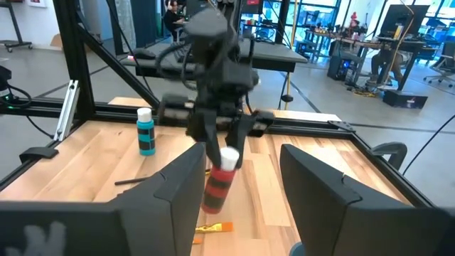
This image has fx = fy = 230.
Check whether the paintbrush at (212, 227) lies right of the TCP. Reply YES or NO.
NO
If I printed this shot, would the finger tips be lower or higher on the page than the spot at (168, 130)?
lower
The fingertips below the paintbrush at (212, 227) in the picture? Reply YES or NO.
NO
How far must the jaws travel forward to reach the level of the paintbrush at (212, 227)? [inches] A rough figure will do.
7 in
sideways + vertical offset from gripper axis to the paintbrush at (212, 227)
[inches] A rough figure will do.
1 in left, 8 in down
